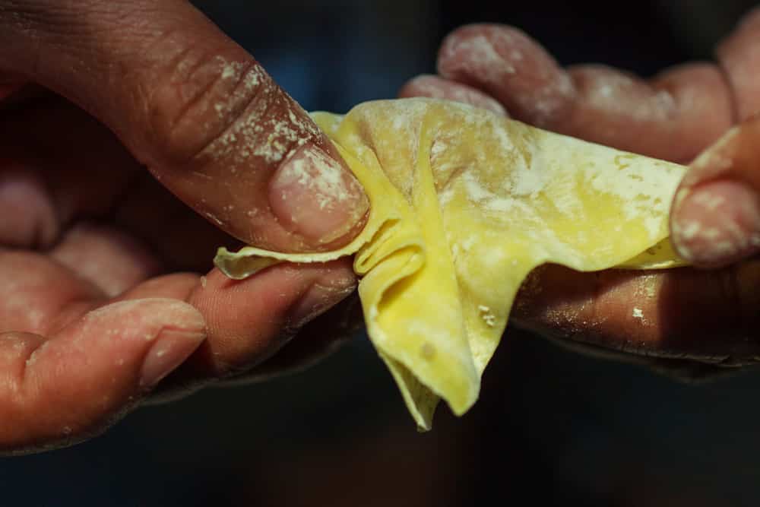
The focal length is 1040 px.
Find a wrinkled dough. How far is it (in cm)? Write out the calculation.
Pixel: (473, 232)
Endpoints: (226, 274), (682, 167)
Apparent size = √((682 − 226)² + (274 − 167)²) = 468 px
Real size ≈ 7.6 cm
Distance = focal length × real size ÷ apparent size = 1040 × 7.6 ÷ 468 = 16.9 cm
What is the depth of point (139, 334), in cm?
16.4
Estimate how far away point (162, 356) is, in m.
0.166
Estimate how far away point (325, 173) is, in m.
0.164
